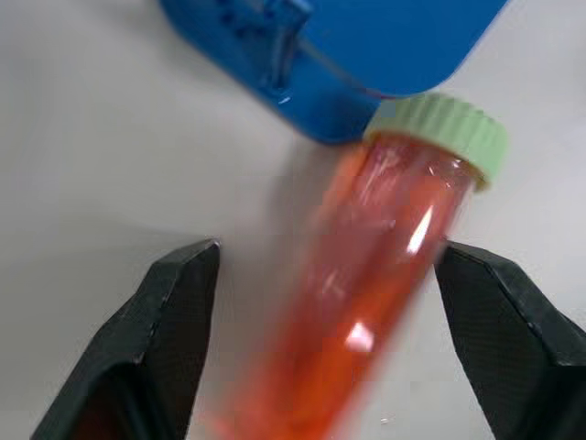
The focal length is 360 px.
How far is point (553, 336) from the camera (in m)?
0.06
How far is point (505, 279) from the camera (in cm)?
7.2
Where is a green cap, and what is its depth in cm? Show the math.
Position in the image: (436, 118)
Endpoints: (380, 105), (503, 154)
Span in the image = √((503 − 380)² + (154 − 105)²) = 132 px
Real span ≈ 3.4 cm
Distance from the camera = focal length × real span ÷ span in the image = 360 × 3.4 ÷ 132 = 9.3 cm
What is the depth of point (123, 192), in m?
0.10
